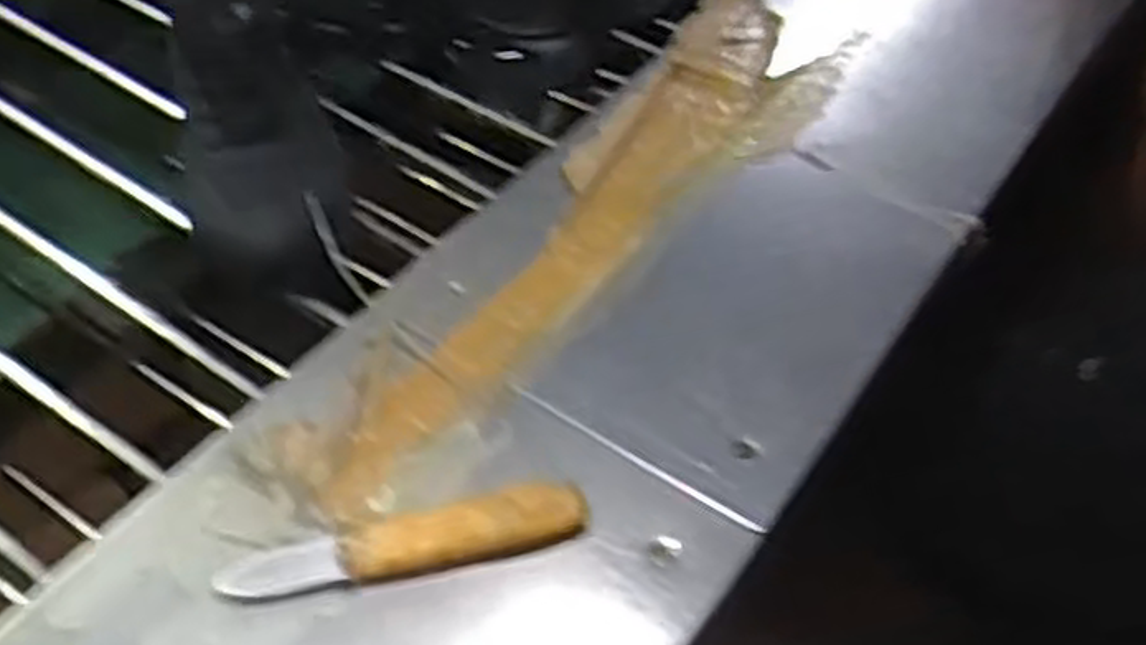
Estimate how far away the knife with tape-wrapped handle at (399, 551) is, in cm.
53.9
